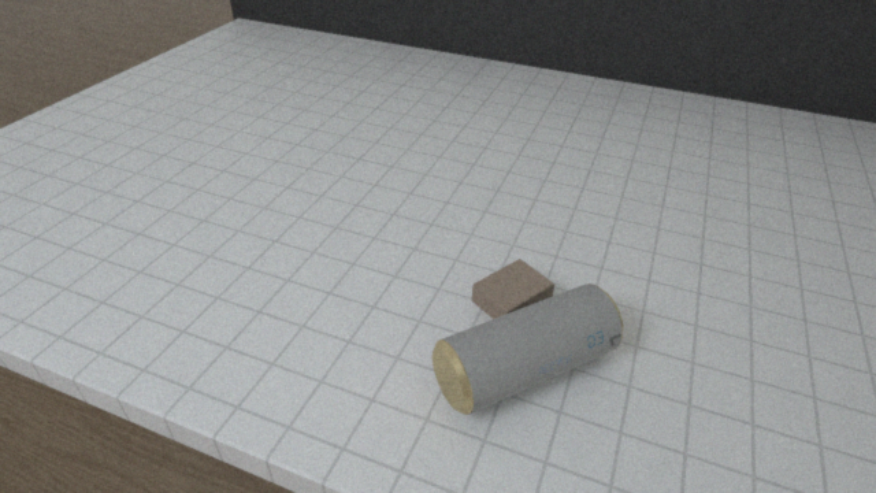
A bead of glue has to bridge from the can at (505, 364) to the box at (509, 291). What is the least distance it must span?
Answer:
approx. 1.4 centimetres
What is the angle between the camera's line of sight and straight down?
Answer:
approx. 51 degrees
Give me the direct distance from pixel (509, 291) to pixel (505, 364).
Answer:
approx. 10.0 centimetres
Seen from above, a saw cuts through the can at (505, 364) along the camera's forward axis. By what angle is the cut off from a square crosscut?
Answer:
approx. 28 degrees
